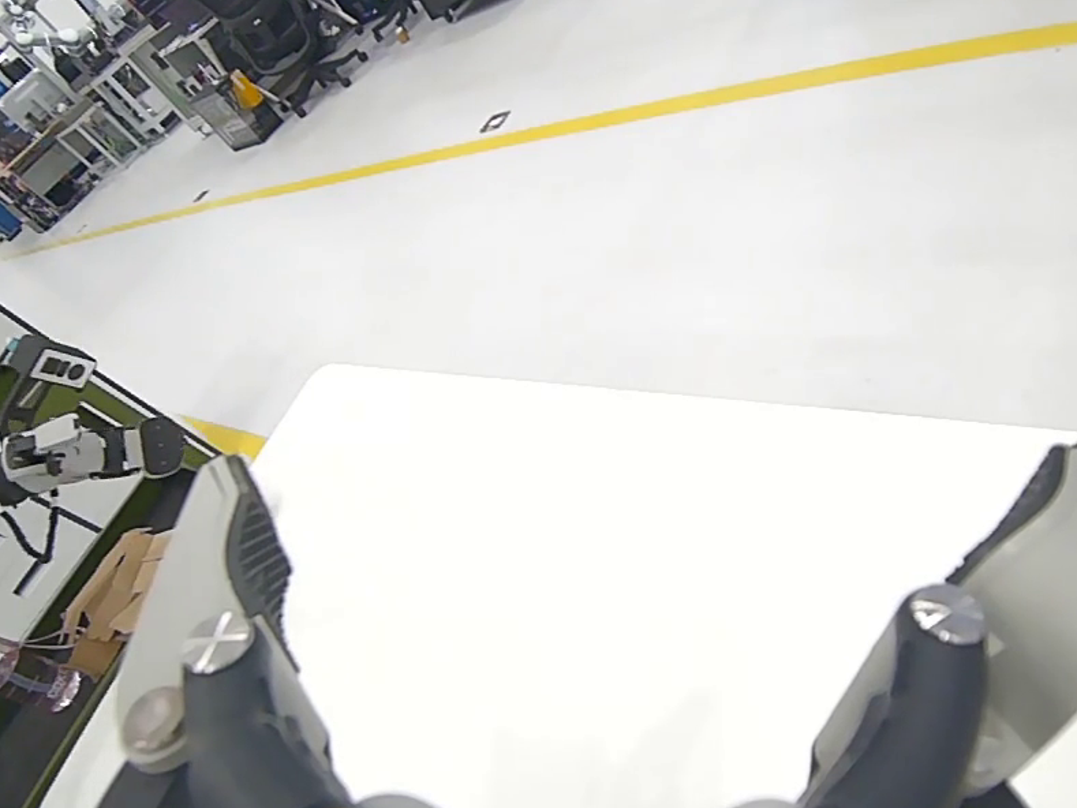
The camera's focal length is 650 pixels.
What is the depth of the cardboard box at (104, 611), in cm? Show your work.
Actual size ≈ 22.0 cm
Edges: (72, 666), (151, 534)
Size in pixels = √((151 − 72)² + (666 − 534)²) = 154 px
Depth = focal length × actual size ÷ size in pixels = 650 × 22.0 ÷ 154 = 92.9 cm
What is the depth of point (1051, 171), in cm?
127.4
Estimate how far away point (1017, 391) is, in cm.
105.0
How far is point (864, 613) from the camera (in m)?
0.389
